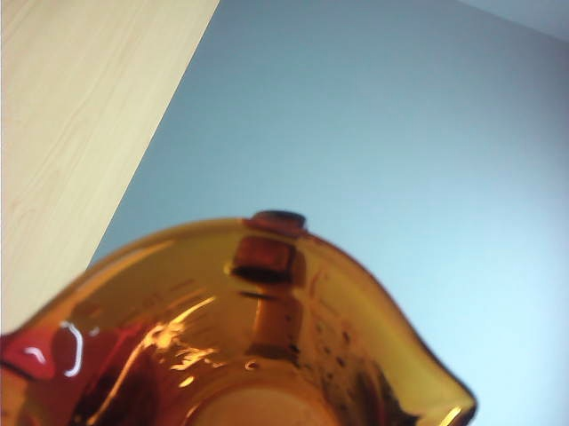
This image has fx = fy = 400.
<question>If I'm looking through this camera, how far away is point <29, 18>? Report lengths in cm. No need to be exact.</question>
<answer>Approximately 33 centimetres</answer>
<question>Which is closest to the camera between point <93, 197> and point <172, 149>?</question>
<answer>Point <93, 197></answer>
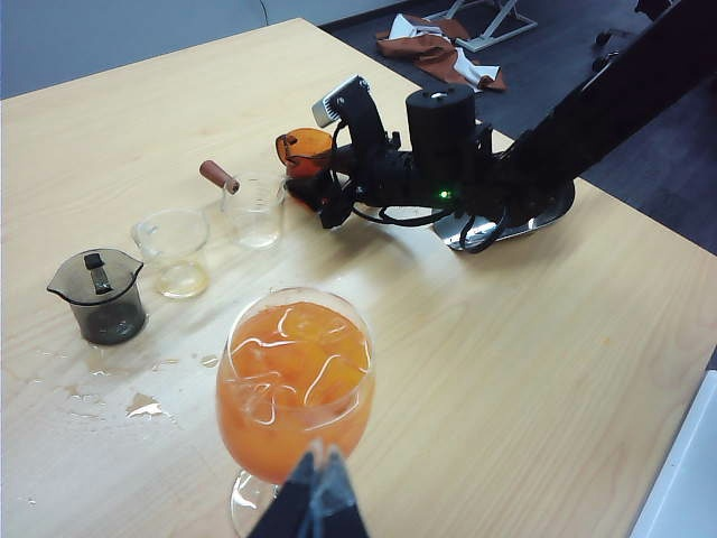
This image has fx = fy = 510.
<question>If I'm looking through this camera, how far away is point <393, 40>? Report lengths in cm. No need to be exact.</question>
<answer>Approximately 268 centimetres</answer>
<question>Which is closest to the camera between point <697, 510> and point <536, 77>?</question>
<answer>Point <697, 510></answer>
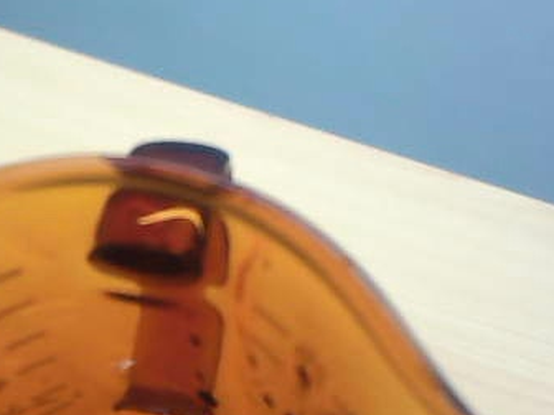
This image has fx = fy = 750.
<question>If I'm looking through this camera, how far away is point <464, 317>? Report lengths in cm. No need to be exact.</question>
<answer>Approximately 44 centimetres</answer>
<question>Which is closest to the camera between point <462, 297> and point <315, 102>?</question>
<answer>Point <462, 297></answer>
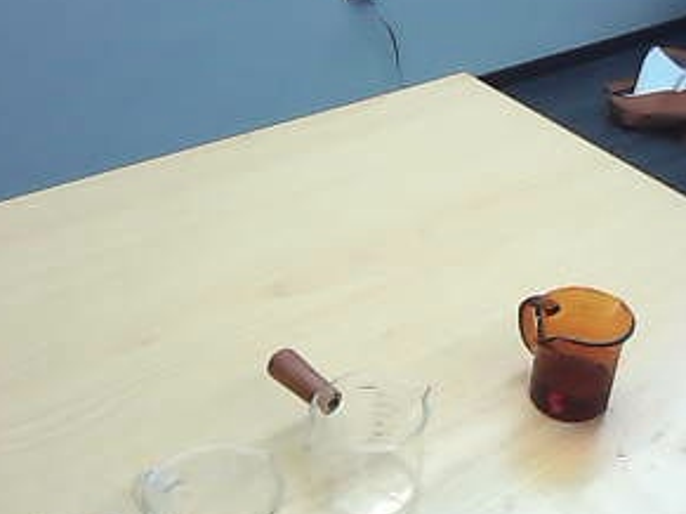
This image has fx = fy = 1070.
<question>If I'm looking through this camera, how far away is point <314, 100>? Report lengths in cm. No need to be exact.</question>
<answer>Approximately 251 centimetres</answer>
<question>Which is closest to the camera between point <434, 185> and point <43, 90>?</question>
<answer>Point <434, 185></answer>
